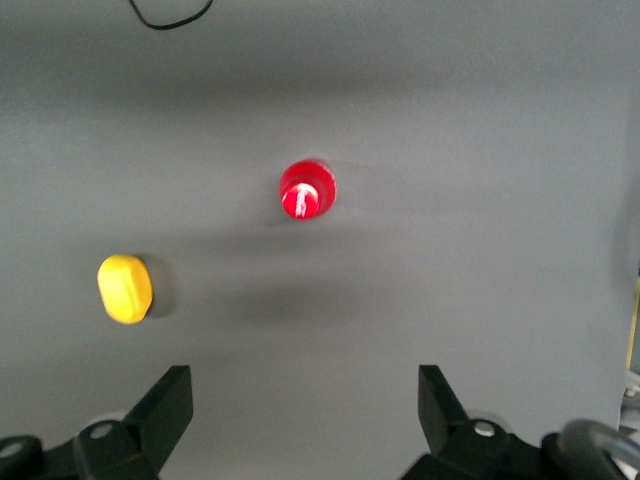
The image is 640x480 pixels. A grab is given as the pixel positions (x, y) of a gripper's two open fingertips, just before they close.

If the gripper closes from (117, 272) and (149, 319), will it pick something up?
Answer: No

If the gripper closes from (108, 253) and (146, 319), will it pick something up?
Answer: Yes

